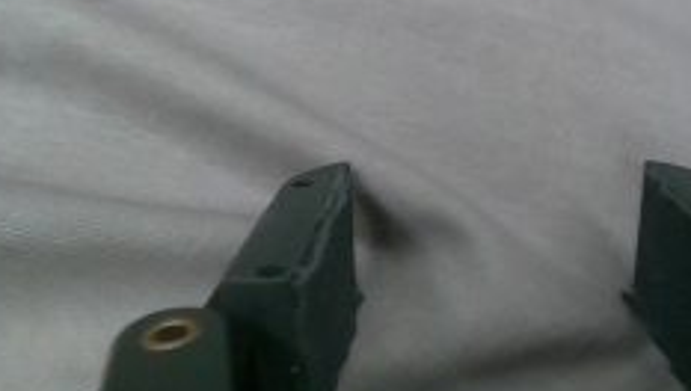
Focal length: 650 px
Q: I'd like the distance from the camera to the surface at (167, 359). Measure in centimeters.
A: 6.6 centimeters, roughly.
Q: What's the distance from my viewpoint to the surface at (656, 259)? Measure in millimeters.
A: The surface at (656, 259) sits about 87 millimeters away.
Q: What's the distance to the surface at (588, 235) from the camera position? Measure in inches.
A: The depth is 4.1 inches.
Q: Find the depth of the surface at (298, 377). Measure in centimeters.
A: 7.3 centimeters or so.
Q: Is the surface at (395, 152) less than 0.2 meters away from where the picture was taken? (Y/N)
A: Y
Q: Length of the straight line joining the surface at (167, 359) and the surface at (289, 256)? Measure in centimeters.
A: I get 1.7 centimeters.
